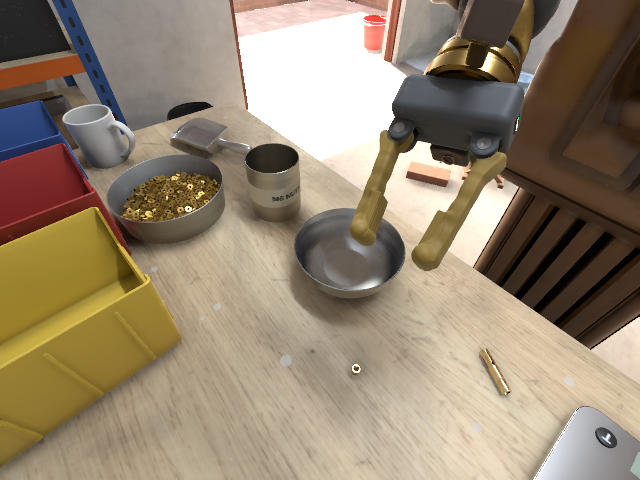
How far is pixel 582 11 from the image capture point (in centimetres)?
35.2

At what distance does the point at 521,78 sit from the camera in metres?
2.97

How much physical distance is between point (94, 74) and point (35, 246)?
70.0 cm

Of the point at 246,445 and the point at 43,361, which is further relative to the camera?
the point at 246,445

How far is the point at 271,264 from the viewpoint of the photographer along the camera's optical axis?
488mm

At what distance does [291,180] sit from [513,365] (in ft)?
1.25

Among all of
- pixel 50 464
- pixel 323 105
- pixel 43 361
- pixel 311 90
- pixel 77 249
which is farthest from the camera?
pixel 311 90

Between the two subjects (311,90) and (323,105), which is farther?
(311,90)

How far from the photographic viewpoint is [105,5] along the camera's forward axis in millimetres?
1636

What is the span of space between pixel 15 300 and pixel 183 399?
22.8cm

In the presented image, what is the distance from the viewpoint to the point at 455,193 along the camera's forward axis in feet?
6.17

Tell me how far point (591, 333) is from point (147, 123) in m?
2.36

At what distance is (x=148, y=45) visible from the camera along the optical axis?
1847 mm

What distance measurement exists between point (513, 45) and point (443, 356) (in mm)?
324

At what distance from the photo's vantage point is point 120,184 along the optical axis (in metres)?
0.54

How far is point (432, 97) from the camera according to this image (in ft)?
0.78

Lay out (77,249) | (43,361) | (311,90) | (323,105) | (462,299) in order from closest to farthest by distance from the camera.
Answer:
(43,361)
(77,249)
(462,299)
(323,105)
(311,90)

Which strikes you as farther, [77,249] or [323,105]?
[323,105]

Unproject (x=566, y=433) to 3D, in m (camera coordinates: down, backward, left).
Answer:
(0.193, -0.326, -0.246)

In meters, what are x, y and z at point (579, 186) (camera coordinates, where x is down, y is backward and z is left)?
(-0.071, -0.434, -0.344)

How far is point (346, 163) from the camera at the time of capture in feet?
6.78

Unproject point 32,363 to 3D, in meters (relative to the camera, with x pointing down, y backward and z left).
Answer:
(0.103, -0.273, 0.240)

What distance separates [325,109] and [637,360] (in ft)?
7.55
